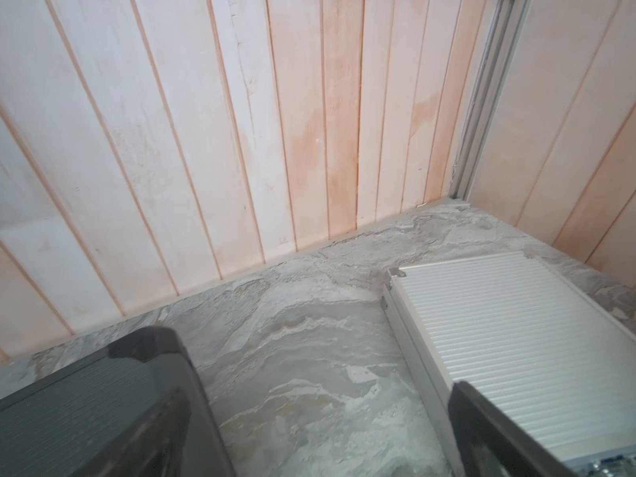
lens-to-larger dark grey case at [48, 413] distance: 18.2 centimetres.
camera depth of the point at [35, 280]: 31.7 centimetres.
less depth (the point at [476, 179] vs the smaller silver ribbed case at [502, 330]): The smaller silver ribbed case at [502, 330].
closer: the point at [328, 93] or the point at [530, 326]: The point at [530, 326].
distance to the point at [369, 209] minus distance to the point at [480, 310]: 25.6 centimetres.
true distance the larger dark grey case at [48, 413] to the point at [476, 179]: 73.4 centimetres.
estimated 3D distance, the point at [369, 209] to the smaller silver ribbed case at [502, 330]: 32.0 centimetres.
